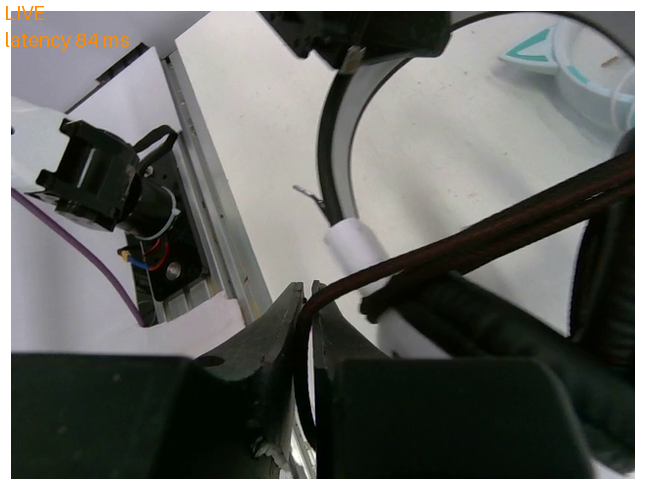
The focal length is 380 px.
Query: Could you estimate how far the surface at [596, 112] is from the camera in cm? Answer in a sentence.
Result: The depth is 28.0 centimeters.
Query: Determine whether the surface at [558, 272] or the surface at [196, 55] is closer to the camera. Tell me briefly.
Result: The surface at [558, 272], by the look of it.
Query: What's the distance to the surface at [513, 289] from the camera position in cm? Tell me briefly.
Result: Estimated at 28.9 centimeters.
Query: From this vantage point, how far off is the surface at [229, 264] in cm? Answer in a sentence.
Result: It's about 41.0 centimeters away.
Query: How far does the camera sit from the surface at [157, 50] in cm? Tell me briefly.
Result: About 57.6 centimeters from the camera.
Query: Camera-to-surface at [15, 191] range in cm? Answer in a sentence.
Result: I'd estimate 30.8 centimeters.
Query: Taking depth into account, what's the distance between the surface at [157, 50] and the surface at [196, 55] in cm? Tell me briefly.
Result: 9.7 centimeters or so.
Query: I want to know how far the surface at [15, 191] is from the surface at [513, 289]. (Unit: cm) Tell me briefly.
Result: Roughly 40.4 centimeters in a straight line.
